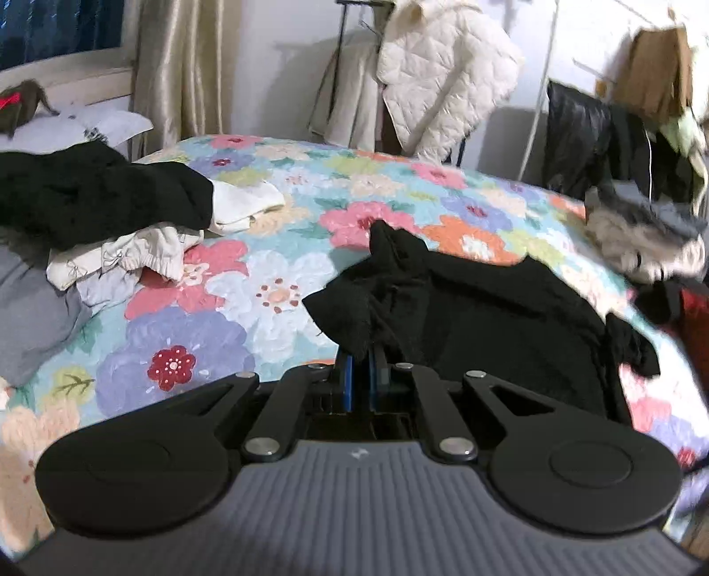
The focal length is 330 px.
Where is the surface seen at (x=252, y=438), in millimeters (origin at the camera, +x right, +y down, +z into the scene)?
(-23, 36, 63)

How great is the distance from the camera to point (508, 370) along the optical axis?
29.7 cm

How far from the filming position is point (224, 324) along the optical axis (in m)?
0.308

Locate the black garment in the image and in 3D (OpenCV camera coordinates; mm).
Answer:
(488, 310), at (154, 43, 370)

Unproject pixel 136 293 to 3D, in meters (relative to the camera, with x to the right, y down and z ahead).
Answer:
(-0.254, 0.022, 0.319)

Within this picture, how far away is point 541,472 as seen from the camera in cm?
5.0

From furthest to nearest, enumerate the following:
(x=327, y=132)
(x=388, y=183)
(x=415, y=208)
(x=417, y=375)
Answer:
(x=327, y=132) > (x=388, y=183) > (x=415, y=208) > (x=417, y=375)

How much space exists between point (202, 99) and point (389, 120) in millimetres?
715

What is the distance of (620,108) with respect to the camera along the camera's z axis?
0.917 metres

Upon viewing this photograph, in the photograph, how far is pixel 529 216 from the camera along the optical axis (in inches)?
26.25

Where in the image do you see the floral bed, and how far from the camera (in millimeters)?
(200, 310), 316 millimeters

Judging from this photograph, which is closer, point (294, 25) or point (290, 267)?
point (290, 267)

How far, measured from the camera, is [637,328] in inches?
15.09

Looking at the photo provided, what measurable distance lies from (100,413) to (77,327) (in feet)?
0.380

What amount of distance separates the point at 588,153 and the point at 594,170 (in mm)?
86

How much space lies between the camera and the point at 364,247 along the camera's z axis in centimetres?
45.8

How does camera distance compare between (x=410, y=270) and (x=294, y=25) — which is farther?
(x=294, y=25)

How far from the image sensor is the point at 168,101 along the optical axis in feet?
2.778

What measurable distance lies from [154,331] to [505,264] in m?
0.454
